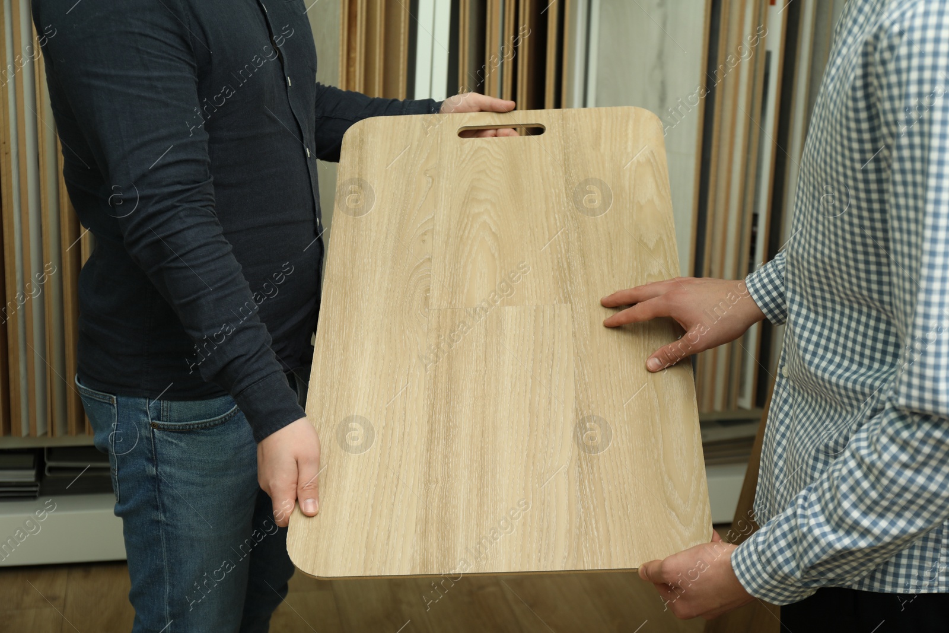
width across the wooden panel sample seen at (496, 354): 0.52 m
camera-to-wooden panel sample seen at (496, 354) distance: 1.61 m
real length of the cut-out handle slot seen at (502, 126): 0.14 m
